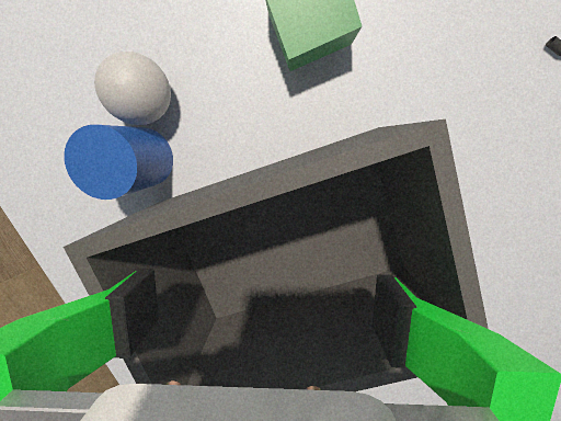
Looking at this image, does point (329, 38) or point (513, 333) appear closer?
point (329, 38)

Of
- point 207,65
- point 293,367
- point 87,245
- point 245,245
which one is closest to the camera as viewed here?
point 87,245

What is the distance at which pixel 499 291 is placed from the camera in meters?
0.211

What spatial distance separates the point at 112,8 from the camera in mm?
180

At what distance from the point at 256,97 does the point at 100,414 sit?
0.173m

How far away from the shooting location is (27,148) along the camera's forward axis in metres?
0.204

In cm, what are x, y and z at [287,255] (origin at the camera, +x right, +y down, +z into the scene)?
(0.5, 3.3, 21.0)

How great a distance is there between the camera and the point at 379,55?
178 mm

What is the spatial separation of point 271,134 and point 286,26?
62 millimetres

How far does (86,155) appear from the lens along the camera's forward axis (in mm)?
155

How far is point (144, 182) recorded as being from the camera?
0.170m

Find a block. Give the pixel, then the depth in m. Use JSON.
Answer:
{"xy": [312, 27], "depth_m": 0.151}

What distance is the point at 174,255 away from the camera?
0.194 meters

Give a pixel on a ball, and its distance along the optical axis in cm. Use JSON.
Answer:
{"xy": [133, 88], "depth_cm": 15.4}

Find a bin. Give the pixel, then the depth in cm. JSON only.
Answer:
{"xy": [295, 263], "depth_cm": 21.1}

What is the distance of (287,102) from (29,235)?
0.708 ft

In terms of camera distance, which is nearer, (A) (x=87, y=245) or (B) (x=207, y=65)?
(A) (x=87, y=245)

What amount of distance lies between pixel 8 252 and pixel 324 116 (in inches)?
60.76

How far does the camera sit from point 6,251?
3.922 feet

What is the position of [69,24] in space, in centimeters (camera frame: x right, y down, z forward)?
(-13.3, -11.7, 18.3)

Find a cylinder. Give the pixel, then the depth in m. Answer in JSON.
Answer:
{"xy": [116, 159], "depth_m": 0.154}
